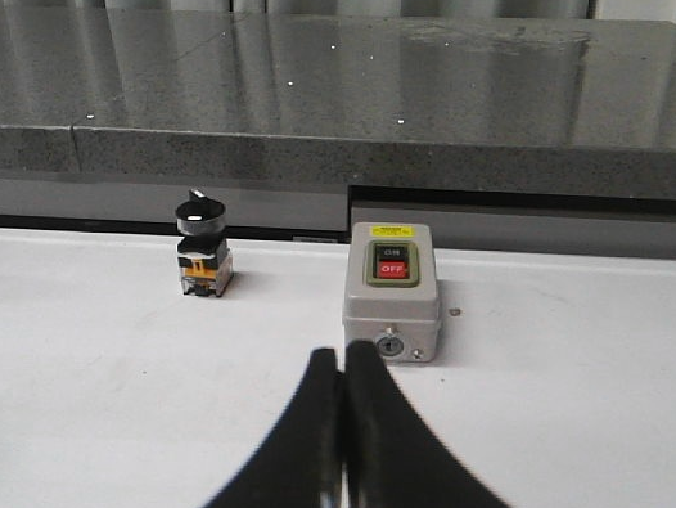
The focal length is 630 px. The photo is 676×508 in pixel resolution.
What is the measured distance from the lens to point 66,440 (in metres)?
0.347

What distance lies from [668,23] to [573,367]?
2.728 ft

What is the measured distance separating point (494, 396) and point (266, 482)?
0.327m

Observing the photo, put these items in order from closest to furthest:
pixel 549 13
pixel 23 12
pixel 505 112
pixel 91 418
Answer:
pixel 91 418 < pixel 505 112 < pixel 23 12 < pixel 549 13

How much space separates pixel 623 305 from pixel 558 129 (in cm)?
14.9

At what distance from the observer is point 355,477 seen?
9.1 centimetres

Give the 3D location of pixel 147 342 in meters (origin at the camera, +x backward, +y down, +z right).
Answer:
(-0.421, 0.058, -0.125)

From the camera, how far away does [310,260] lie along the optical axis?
0.515 metres

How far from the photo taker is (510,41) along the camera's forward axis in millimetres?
857

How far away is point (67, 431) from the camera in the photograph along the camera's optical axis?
1.158ft

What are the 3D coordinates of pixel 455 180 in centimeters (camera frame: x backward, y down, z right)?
(-49.3, -5.7, 9.2)

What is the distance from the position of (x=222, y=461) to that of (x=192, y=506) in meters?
0.029

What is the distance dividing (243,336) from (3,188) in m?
0.283

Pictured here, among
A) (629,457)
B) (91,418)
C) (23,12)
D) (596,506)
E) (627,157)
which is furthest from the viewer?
(23,12)

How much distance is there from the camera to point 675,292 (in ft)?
1.569

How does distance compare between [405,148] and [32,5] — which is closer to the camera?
[405,148]

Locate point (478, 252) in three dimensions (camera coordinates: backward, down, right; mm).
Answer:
(-529, -1, 117)

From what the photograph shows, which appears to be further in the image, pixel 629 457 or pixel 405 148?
pixel 405 148

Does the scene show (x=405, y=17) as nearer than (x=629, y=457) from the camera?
No

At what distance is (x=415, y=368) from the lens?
400 millimetres

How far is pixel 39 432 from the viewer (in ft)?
1.154

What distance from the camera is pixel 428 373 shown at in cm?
39.5

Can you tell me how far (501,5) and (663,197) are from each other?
0.710 metres
